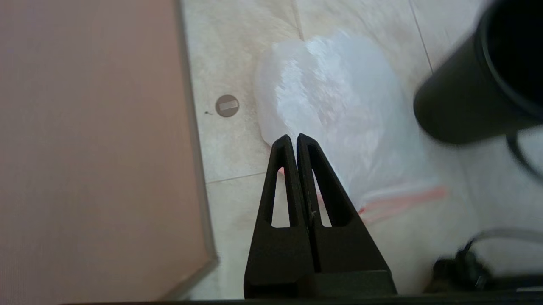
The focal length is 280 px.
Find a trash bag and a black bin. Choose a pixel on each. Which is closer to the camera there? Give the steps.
Trash bag: at (331, 96), depth ≈ 53.9 cm
Black bin: at (477, 100), depth ≈ 44.0 cm
Compare the depths: 44.0 < 53.9
Closer: black bin
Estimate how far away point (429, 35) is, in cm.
74.5
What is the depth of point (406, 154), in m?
0.605
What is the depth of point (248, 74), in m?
0.724
